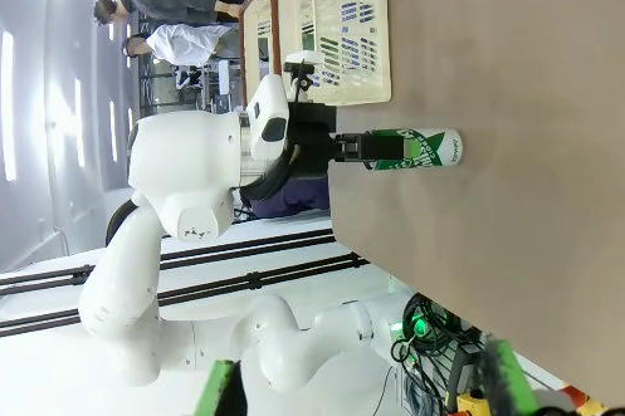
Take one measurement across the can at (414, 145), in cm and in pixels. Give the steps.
Physical size ≈ 4.9 cm
Edge pixels: (414, 130), (414, 167)
Apparent size = 167 − 130 = 37 px
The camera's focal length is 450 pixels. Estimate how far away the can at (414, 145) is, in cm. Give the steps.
Distance from the camera = focal length × physical size ÷ apparent size = 450 × 4.9 ÷ 37 = 59.6 cm
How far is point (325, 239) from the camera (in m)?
1.76
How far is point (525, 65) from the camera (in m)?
0.47
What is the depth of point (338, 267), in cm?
176.9
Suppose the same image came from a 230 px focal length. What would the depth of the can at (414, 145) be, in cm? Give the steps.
Distance from the camera = focal length × physical size ÷ apparent size = 230 × 4.9 ÷ 37 = 30.5 cm
